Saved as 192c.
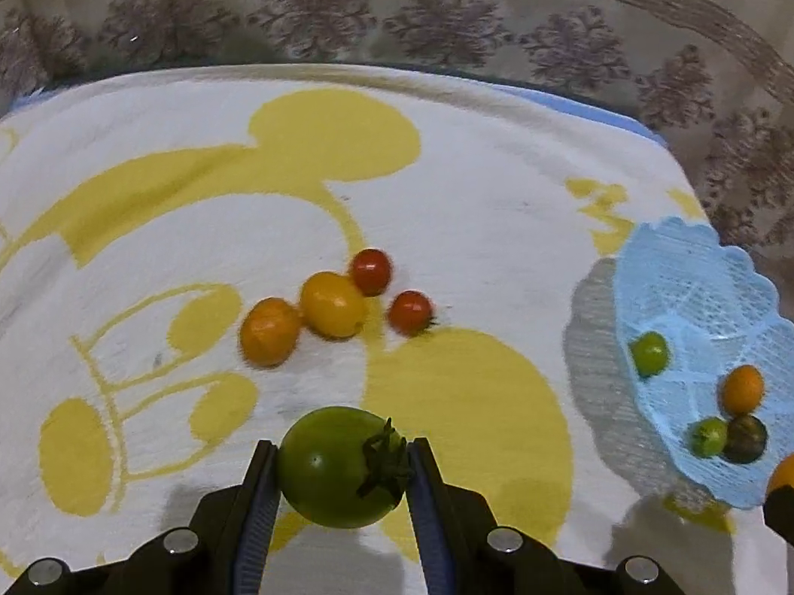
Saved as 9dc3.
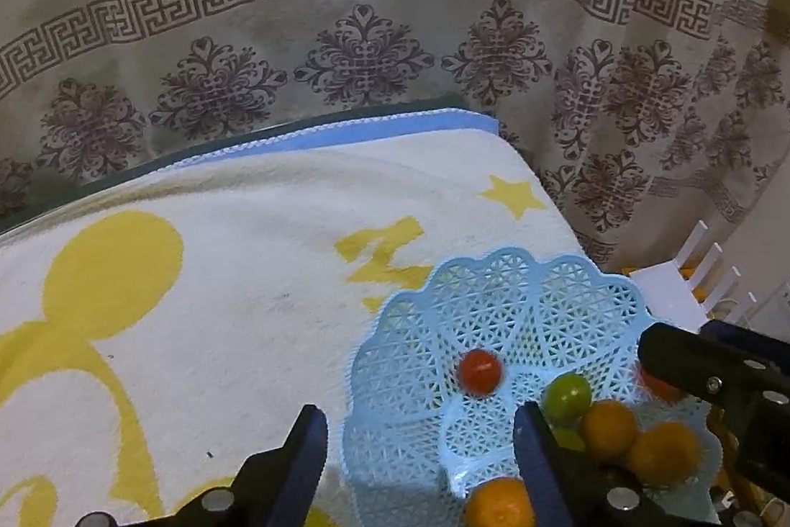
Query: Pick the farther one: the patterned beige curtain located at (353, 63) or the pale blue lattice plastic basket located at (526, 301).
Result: the patterned beige curtain
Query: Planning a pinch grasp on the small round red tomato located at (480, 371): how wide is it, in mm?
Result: 28 mm
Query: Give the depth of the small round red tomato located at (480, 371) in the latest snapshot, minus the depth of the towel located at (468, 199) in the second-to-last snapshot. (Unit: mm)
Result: -86 mm
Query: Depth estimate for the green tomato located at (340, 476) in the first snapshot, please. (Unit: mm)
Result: 105 mm
